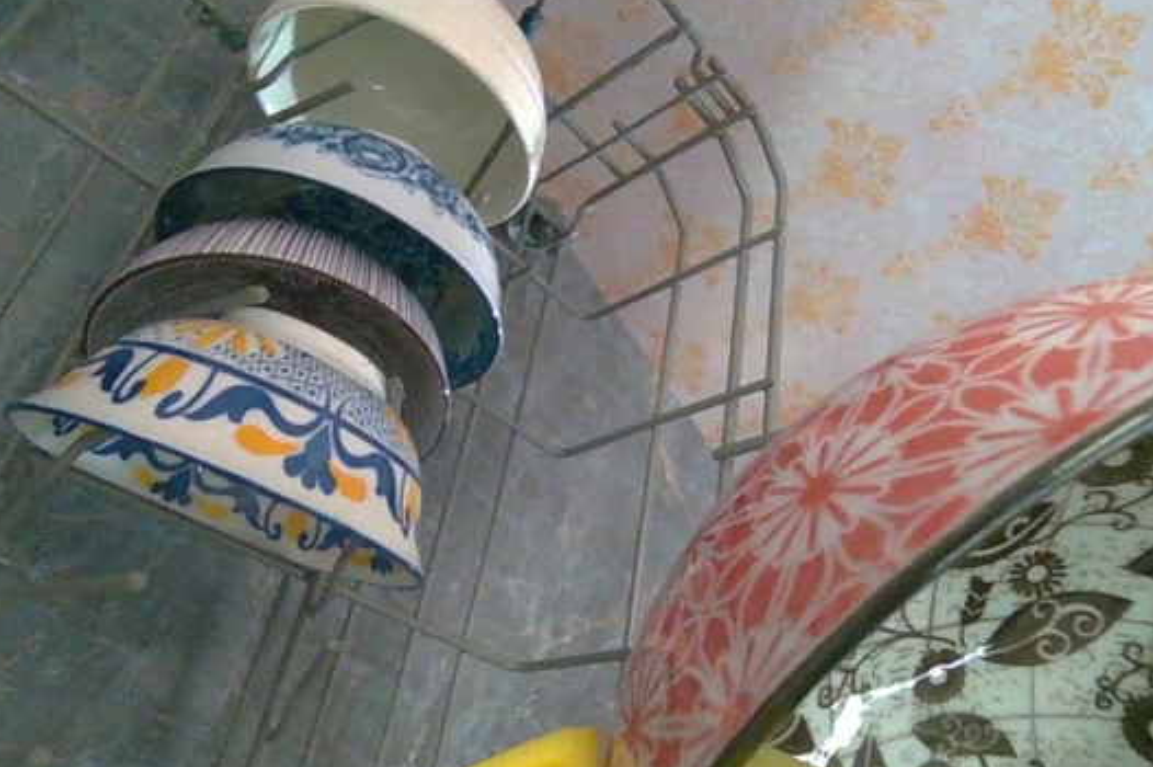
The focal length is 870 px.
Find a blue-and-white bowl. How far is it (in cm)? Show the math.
Pixel: (347, 180)
Edges: (211, 155), (498, 301)
Span in pixels = sqrt((498 - 211)^2 + (301 - 155)^2) = 322 px
Real span: about 9.4 cm
Depth = focal length * real span / span in pixels = 870 * 9.4 / 322 = 25.4 cm
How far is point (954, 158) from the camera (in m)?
0.488
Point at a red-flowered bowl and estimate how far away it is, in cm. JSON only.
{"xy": [930, 459], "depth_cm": 6.6}
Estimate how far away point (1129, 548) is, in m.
0.126
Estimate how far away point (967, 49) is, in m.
0.452
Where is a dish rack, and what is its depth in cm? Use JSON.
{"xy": [283, 671], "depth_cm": 32.5}
